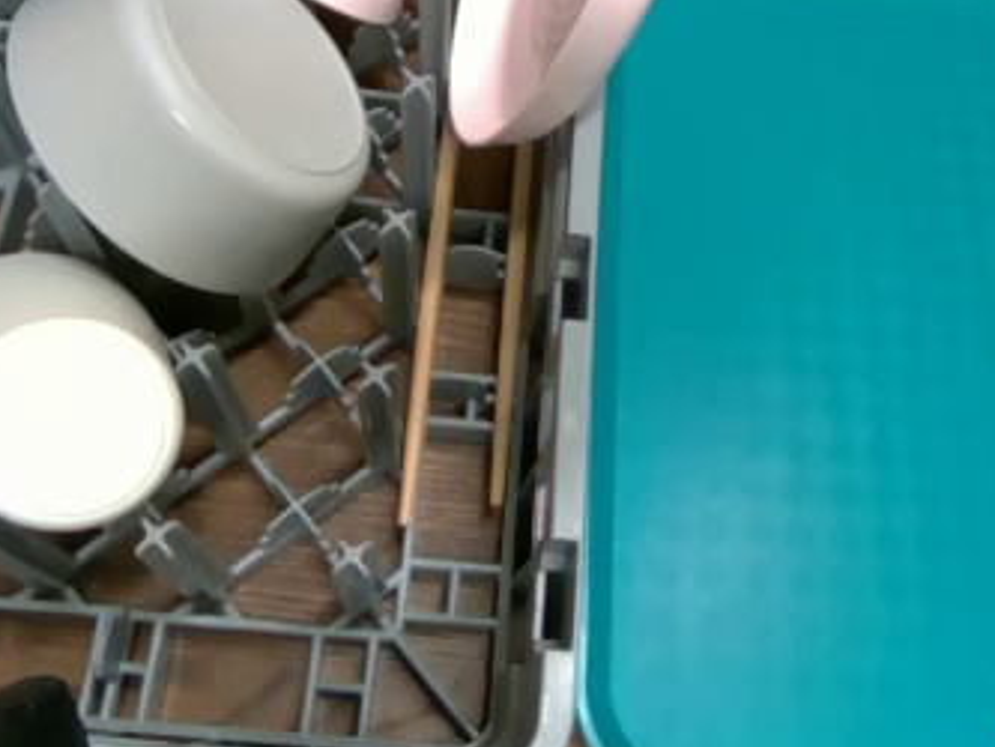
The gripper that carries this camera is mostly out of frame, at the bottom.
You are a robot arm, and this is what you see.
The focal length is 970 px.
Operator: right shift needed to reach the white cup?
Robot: nope
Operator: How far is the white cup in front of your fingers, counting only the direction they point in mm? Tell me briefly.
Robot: Roughly 144 millimeters.
